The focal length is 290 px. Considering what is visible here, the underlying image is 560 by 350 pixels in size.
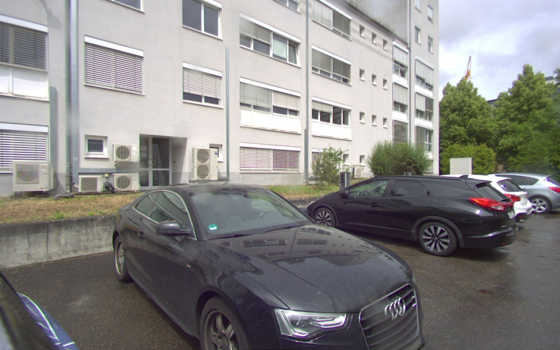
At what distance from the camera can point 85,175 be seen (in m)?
9.78

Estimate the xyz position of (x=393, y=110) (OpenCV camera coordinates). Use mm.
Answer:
(9835, -5195, 24381)

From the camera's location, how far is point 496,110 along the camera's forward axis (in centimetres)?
4185

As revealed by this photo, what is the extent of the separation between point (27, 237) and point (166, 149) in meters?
9.73

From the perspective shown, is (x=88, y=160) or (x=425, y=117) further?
(x=425, y=117)

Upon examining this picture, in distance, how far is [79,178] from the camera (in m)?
9.34

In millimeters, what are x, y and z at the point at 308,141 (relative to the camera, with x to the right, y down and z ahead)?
(1963, -1859, 17243)

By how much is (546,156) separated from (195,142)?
23.8 m

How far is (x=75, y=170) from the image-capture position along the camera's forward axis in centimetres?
952

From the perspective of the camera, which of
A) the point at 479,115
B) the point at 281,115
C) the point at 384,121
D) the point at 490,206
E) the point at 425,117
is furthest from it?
the point at 479,115

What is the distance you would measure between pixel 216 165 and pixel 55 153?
216 inches

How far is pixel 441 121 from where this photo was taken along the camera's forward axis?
38.2 metres

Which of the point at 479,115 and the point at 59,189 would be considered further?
the point at 479,115

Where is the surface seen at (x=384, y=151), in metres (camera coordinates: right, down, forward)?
(6.04, -1.20, 16.17)

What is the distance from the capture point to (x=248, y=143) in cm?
1430

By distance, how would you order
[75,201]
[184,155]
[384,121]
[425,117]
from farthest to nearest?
[425,117] > [384,121] > [184,155] > [75,201]

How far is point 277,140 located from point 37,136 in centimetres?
999

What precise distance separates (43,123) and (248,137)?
787 centimetres

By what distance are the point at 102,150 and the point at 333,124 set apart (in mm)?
13480

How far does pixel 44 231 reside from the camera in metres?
4.79

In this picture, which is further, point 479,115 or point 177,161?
point 479,115

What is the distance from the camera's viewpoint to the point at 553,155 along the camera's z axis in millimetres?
20722

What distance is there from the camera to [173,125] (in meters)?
11.8
